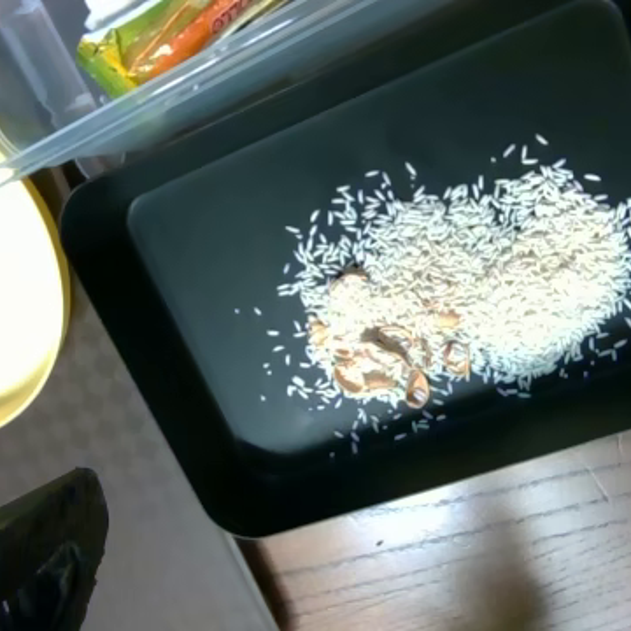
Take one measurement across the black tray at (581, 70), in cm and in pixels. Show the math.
Physical span ≈ 20.3 cm
Edge pixels: (357, 55), (481, 469)
Span in the image = √((481 - 357)² + (469 - 55)²) = 432 px
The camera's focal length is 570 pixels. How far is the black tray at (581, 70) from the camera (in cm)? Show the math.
Depth = focal length × physical span / span in the image = 570 × 20.3 / 432 = 26.8 cm
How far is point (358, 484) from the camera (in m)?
0.30
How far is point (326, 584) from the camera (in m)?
0.34
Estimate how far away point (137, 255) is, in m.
0.29
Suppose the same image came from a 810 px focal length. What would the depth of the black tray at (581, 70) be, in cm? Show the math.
Depth = focal length × physical span / span in the image = 810 × 20.3 / 432 = 38.1 cm
